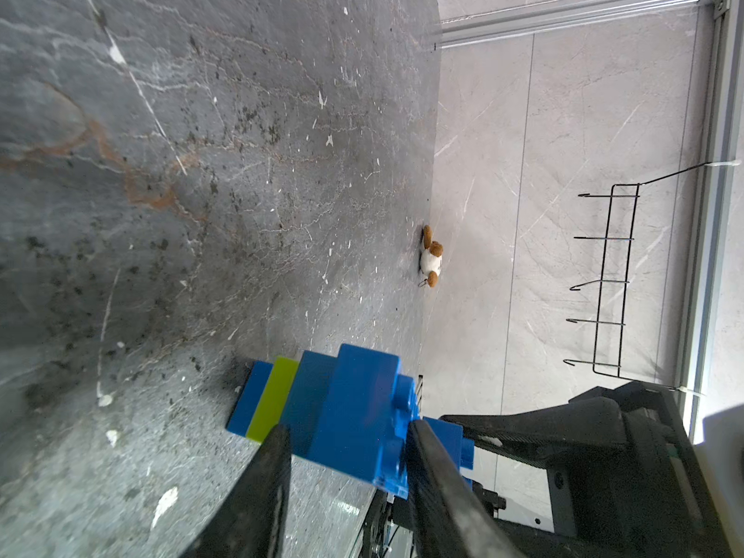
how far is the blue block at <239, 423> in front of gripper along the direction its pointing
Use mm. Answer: about 33mm
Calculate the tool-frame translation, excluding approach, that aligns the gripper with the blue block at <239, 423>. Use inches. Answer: 1.9in to the left / 1.3in down
